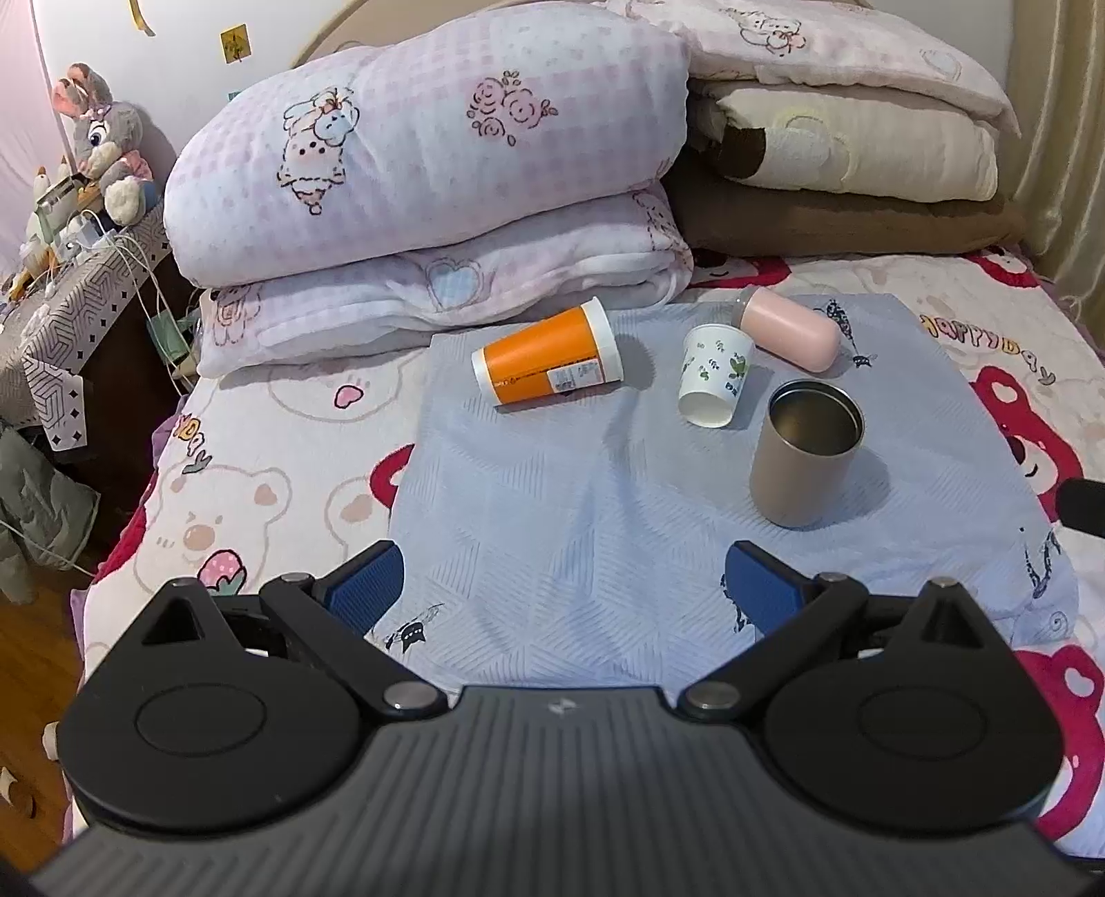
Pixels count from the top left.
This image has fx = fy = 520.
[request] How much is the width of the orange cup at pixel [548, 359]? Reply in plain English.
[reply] About 70 millimetres.
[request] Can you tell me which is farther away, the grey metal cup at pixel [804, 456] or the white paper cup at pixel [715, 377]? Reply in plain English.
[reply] Looks like the white paper cup.
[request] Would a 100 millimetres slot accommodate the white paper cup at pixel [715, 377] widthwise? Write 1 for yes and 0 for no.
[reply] 1
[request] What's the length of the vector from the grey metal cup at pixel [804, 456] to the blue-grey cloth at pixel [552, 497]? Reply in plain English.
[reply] Roughly 213 millimetres in a straight line.
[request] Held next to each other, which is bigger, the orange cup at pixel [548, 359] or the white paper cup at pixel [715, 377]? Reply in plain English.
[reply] The orange cup comes out bigger.
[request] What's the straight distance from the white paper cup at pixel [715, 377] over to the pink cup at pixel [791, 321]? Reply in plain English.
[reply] My estimate is 120 millimetres.
